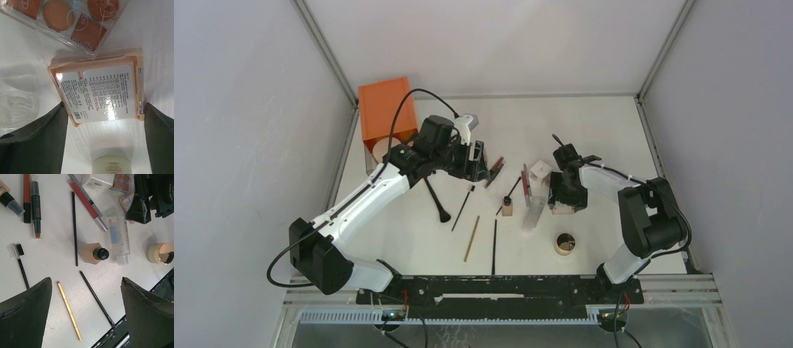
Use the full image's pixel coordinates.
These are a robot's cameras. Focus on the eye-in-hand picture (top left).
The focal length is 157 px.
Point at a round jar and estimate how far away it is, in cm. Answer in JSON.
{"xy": [111, 165], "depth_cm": 19.6}
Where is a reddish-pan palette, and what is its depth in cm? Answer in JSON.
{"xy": [62, 18], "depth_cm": 9.6}
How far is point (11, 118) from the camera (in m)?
0.13
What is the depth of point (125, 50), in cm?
11.3
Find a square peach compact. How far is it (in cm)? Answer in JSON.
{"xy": [102, 88], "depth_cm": 11.7}
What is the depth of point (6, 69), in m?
0.12
